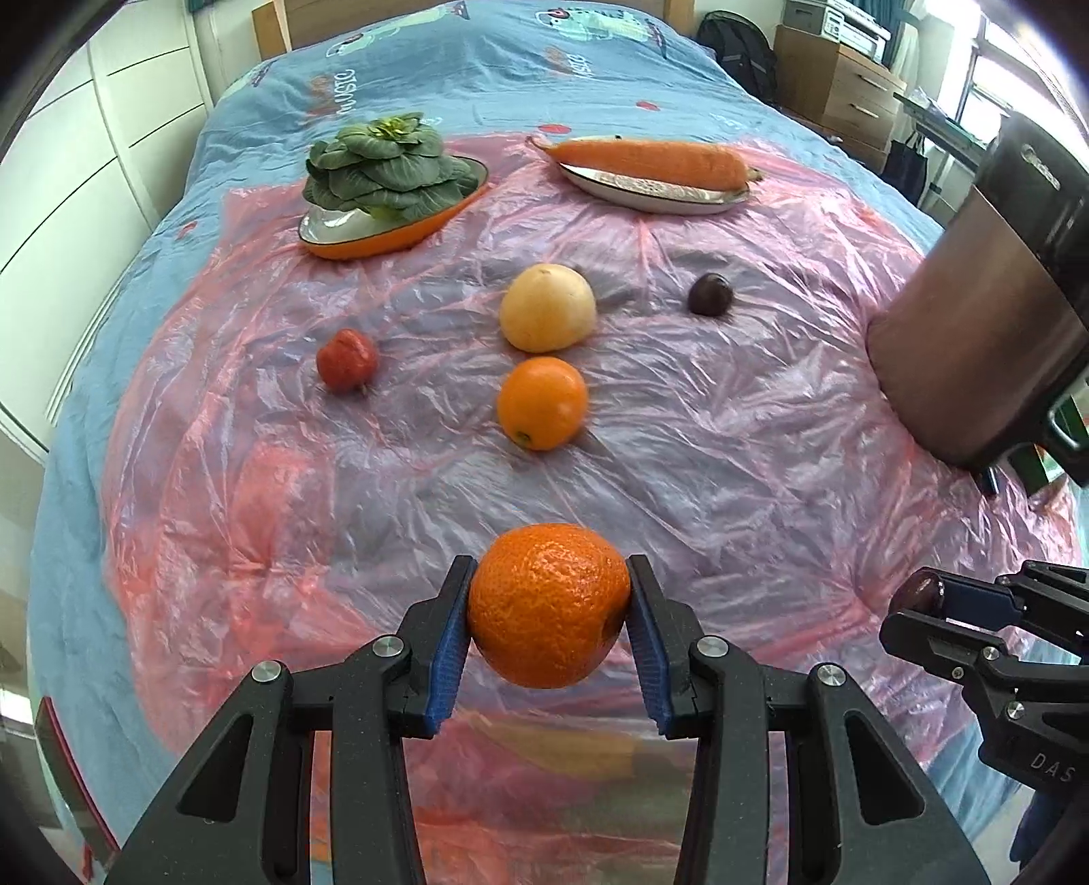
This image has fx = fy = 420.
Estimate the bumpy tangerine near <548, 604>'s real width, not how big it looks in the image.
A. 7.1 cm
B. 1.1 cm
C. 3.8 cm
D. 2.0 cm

C.

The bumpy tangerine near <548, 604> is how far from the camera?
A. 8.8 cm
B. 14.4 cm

A.

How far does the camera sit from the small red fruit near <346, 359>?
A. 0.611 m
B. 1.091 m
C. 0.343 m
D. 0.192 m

D.

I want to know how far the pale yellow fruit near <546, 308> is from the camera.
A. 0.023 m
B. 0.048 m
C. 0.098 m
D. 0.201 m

D.

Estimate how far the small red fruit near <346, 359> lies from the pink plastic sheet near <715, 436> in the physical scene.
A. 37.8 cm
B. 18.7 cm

B.

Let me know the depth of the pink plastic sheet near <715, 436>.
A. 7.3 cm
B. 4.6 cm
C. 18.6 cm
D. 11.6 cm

C.

